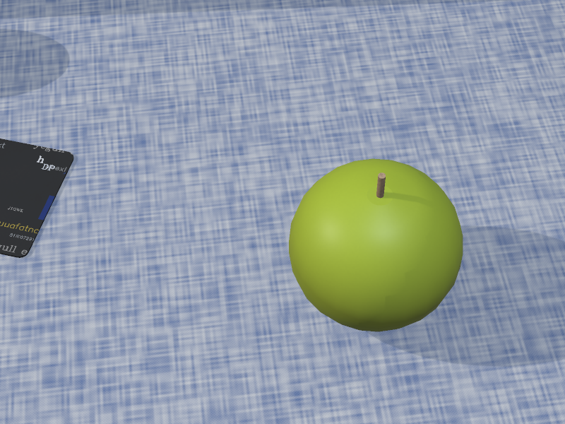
Measured from the camera, the point at (330, 234) is 15 inches away.
The distance between the lens and the point at (314, 203) is 15 inches.
How much farther the point at (518, 106) is than the point at (336, 193) from the camera: 4 inches.
From where the picture was taken, the point at (310, 331) is about 16 inches away.
The distance from the point at (337, 34) to the point at (336, 193) is 6 inches.
Seen from the camera, the point at (354, 321) lies at a depth of 15 inches.
As the crow flies, the point at (310, 331) to the point at (330, 234) is 2 inches.
